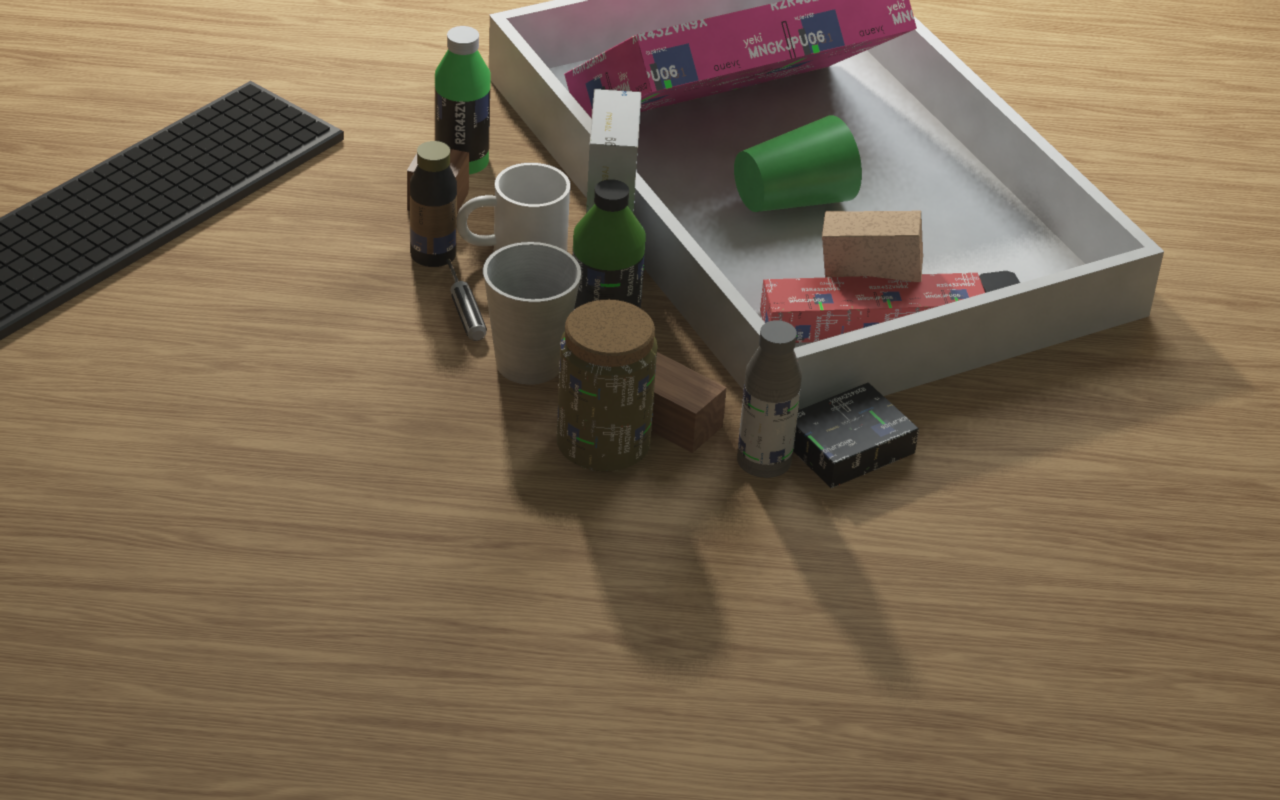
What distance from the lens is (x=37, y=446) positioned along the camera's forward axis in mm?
2184

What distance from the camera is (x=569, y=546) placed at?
212.5cm

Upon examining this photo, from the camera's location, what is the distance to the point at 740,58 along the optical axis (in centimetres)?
244.4

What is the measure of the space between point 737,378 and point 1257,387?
47.1cm

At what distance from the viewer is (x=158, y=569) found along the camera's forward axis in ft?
6.822

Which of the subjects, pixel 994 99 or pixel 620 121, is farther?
pixel 994 99

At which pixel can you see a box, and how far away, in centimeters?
(739,49), 244.4 centimeters

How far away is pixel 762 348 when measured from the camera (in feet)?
6.992

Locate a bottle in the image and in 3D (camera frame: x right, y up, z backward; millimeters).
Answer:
(770, 403), at (108, -3, -2149)

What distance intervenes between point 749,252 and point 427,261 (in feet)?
0.995

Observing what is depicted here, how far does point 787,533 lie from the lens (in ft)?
7.057

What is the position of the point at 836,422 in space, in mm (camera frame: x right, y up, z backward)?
(168, -19, -2218)

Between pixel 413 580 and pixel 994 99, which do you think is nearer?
pixel 413 580

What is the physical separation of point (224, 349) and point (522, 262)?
0.277 m

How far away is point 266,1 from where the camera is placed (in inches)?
107.92

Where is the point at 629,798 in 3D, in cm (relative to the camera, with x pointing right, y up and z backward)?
(-0.8, -29.6, -192.1)

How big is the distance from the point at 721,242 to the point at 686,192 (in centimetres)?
8.5

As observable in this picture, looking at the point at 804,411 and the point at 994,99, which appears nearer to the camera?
the point at 804,411

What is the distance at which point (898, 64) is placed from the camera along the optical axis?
8.770 feet
